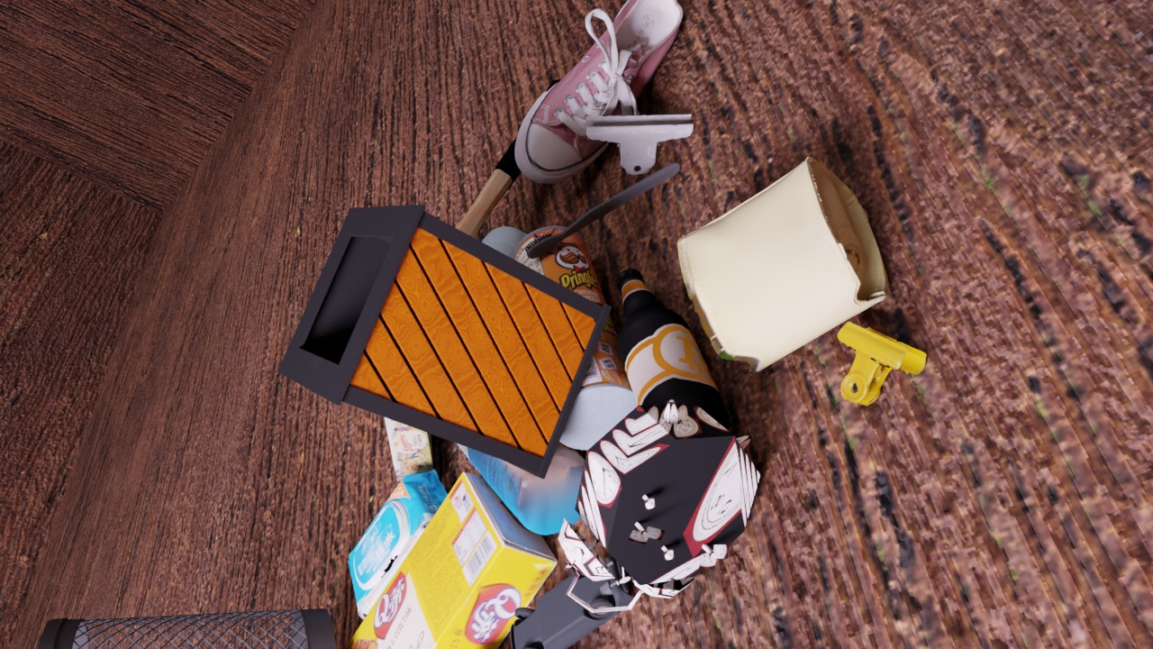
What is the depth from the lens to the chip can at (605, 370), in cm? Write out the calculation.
Opposite edges: (546, 226), (600, 439)
Actual size across the view ≈ 19.5 cm
Size in pixels = √((600 − 546)² + (439 − 226)²) = 220 px
Focal length ≈ 830 px
Distance from the camera = focal length × actual size / size in pixels = 830 × 19.5 / 220 = 73.6 cm
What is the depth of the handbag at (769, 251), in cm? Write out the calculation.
Opposite edges: (695, 312), (866, 213)
Actual size across the view ≈ 13.8 cm
Size in pixels = √((866 − 695)² + (312 − 213)²) = 198 px
Distance from the camera = focal length × actual size / size in pixels = 830 × 13.8 / 198 = 57.8 cm
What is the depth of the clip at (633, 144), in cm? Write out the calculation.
Opposite edges: (586, 133), (693, 131)
Actual size across the view ≈ 10.3 cm
Size in pixels = √((693 − 586)² + (133 − 131)²) = 107 px
Distance from the camera = focal length × actual size / size in pixels = 830 × 10.3 / 107 = 79.9 cm
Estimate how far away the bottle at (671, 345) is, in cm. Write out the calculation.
Opposite edges: (623, 271), (727, 429)
Actual size across the view ≈ 14.8 cm
Size in pixels = √((727 − 623)² + (429 − 271)²) = 189 px
Distance from the camera = focal length × actual size / size in pixels = 830 × 14.8 / 189 = 65.0 cm
